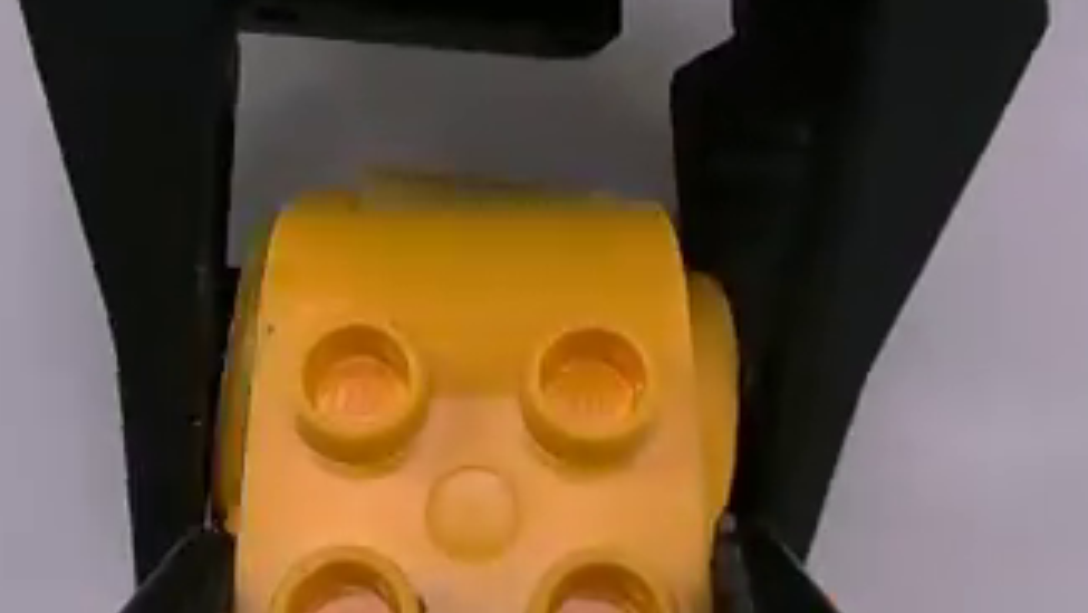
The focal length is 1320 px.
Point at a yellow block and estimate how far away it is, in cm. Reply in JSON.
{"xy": [480, 390], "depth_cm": 9.3}
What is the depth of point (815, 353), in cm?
13.4
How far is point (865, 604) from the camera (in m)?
0.163
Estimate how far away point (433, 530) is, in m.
0.088
